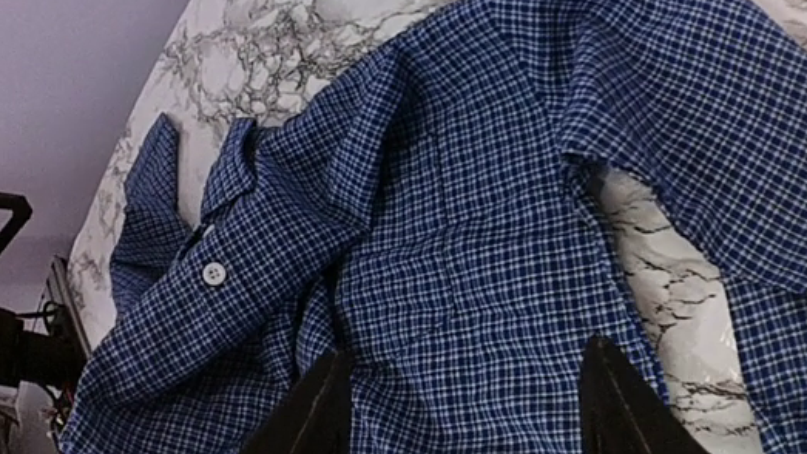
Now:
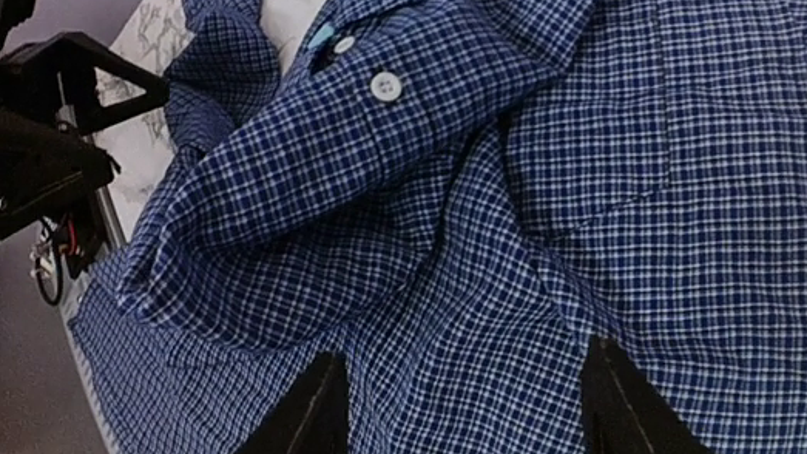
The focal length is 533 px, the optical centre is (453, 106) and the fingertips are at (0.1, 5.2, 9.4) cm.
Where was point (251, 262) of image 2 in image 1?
[150, 412]
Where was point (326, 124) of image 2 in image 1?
[176, 308]
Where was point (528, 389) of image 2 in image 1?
out of view
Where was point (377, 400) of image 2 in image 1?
out of view
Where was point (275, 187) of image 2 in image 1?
[148, 359]
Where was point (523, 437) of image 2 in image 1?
out of view
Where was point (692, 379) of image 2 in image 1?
out of view
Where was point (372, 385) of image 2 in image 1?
out of view
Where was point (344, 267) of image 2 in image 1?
[220, 410]
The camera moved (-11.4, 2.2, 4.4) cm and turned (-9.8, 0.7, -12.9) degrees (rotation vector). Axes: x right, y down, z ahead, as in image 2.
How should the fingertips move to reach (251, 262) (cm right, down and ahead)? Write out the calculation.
Same point in image 1: (150, 412)
Lens distortion: too large to triangulate
Estimated depth ≈ 20.2 cm
Right of the camera ≈ -8.3 cm
Down from the camera ≈ 6.4 cm
From the fingertips = (right, down, depth) - fingertips = (-8.3, 6.4, 20.2) - (0.1, 5.2, 9.4) = (-8.4, 1.2, 10.8) cm
Is that point where the fingertips would close? no
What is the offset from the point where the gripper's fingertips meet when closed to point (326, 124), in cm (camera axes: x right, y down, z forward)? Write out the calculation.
Same point in image 1: (176, 308)
Lens distortion: too large to triangulate
Estimated depth ≈ 20.9 cm
Right of the camera = (x - centre x) * depth / focal length = (326 - 453) * 20.9 / 533 = -5.0 cm
Down from the camera = (y - centre y) * depth / focal length = (124 - 106) * 20.9 / 533 = 0.7 cm
From the fingertips = (right, down, depth) - fingertips = (-5.0, 0.7, 20.9) - (0.1, 5.2, 9.4) = (-5.1, -4.5, 11.5) cm
Is that point where the fingertips would close? no
